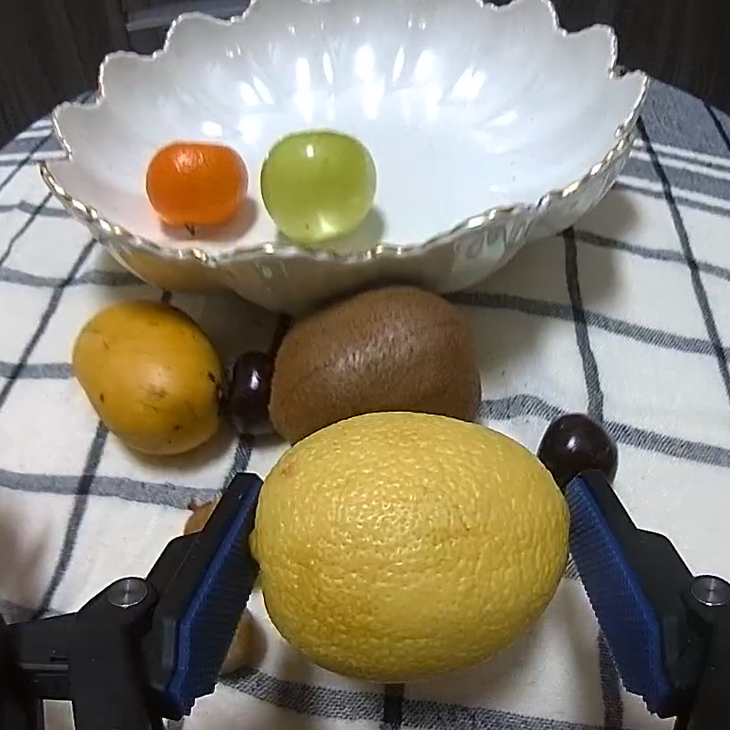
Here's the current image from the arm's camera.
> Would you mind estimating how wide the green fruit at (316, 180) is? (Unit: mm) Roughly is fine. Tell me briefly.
Maybe 46 millimetres.
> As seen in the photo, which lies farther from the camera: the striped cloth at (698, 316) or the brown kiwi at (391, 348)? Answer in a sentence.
The striped cloth is further.
